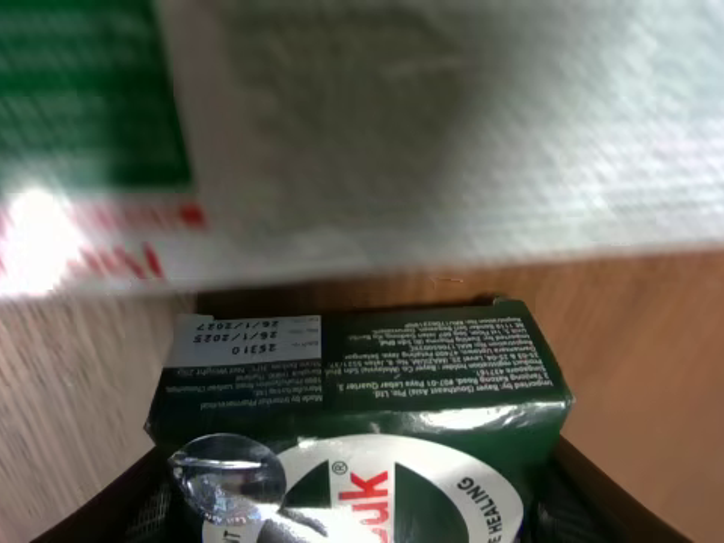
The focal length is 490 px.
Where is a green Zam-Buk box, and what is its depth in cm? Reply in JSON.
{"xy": [358, 427], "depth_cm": 6.5}
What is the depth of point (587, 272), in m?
0.100
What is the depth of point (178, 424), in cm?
6.3
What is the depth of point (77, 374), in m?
0.095
